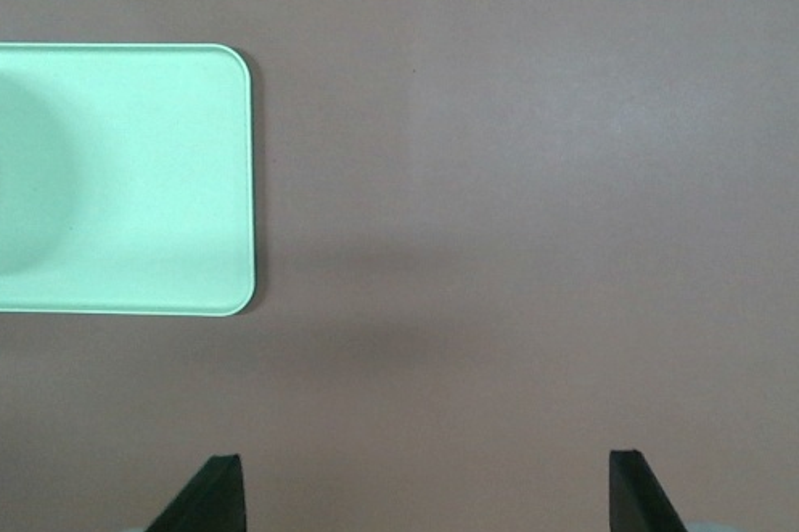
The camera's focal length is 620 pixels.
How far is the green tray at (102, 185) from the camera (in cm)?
62.0
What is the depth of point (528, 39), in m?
0.589
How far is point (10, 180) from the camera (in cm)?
62.1
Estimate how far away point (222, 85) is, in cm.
60.3
